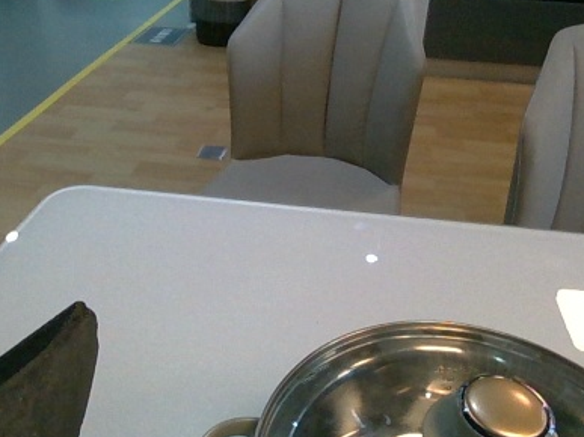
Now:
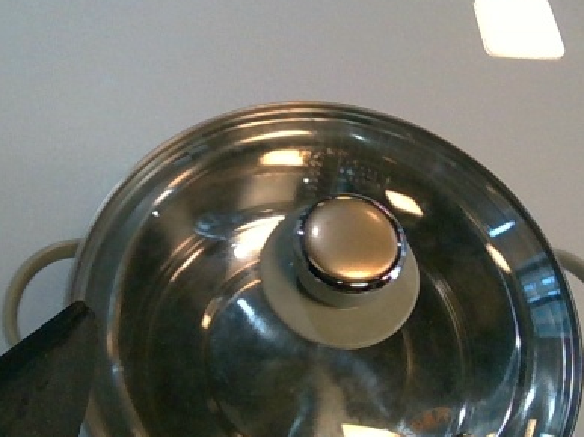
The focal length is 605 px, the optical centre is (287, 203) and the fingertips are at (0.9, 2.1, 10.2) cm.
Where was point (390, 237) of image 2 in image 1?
[539, 409]
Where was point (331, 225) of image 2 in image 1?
[488, 394]
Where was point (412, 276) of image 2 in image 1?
out of view
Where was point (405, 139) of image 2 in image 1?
[533, 360]
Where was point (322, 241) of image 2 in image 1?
[481, 405]
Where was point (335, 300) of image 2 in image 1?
out of view
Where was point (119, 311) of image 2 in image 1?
out of view
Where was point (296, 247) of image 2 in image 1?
[457, 413]
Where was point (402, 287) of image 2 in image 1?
out of view
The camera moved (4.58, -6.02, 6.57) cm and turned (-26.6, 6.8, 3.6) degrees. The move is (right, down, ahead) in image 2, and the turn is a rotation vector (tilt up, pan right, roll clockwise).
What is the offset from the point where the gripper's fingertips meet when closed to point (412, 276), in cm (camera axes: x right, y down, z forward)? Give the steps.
Match in image 1: out of view, so can't triangulate
Depth ~ 25.9 cm
Right of the camera = (x - centre x) * depth / focal length = (412 - 287) * 25.9 / 605 = 5.4 cm
Down from the camera = (y - centre y) * depth / focal length = (276 - 203) * 25.9 / 605 = 3.1 cm
From the fingertips = (right, down, depth) - fingertips = (5.4, 3.1, 25.9) - (0.9, 2.1, 10.2) = (4.5, 1.0, 15.7) cm
Between the fingers? no
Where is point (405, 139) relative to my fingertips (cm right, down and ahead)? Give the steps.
Match in image 1: (533, 360)
Lens distortion: small
Without the rotation = (533, 360) rotated by (26.6, -6.8, -3.6) degrees = (451, 60)
Disparity in y = 60 - 139 = -79 px
Pixels from centre = 60 - 203 = -143 px
Depth = (focal length * move down - pixels from centre * move ahead) / disparity = (605 * (-6.02) - (-143) * 6.57) / (-79) = (-3642.1 - (-939.51)) / (-79) = -2702.59 / (-79) = 34.2 cm
Right of the camera = (x - centre x) * depth / focal length = (405 - 287) * 34.2 / 605 = 6.7 cm
Down from the camera = (y - centre y) * depth / focal length = (139 - 203) * 34.2 / 605 = -3.6 cm
From the fingertips = (right, down, depth) - fingertips = (6.7, -3.6, 34.2) - (0.9, 2.1, 10.2) = (5.8, -5.7, 24.0) cm
Between the fingers? no
